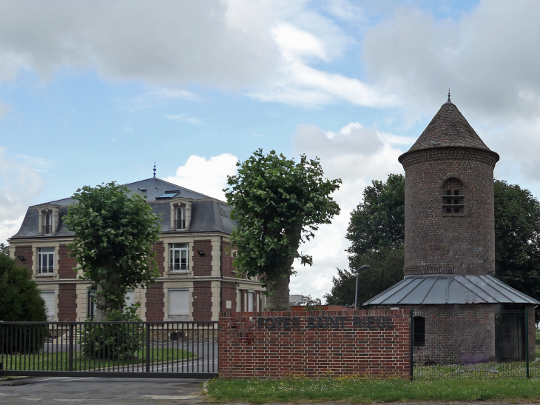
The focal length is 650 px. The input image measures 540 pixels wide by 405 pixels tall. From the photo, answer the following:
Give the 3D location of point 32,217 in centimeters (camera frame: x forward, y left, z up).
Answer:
(5181, 1876, -117)

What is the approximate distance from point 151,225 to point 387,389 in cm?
1523

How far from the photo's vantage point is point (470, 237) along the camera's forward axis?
27.6m

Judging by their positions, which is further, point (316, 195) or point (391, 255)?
point (391, 255)

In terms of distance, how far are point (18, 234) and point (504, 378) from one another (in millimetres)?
43082

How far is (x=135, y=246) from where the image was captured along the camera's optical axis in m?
26.3

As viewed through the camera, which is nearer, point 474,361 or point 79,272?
point 474,361

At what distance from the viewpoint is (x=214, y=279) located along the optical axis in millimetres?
46812

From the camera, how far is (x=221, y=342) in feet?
55.6

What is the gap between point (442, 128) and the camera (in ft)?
94.3

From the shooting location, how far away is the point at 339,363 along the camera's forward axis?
16.3 metres

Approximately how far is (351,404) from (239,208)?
13.1 metres

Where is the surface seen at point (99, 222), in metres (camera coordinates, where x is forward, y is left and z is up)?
(25.67, 6.69, -0.78)

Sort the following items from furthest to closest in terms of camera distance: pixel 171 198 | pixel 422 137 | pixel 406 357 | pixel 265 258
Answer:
pixel 171 198 > pixel 422 137 > pixel 265 258 > pixel 406 357

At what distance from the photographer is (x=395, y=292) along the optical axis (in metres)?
26.6

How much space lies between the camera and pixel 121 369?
20391 millimetres

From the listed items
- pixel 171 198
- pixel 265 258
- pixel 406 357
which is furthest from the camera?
pixel 171 198

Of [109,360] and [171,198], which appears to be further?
[171,198]

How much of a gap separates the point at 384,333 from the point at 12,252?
4151 cm

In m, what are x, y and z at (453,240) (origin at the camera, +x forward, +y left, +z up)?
(27.61, -7.75, -1.59)

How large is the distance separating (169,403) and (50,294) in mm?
38781

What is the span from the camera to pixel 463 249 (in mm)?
27469

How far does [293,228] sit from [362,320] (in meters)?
8.78
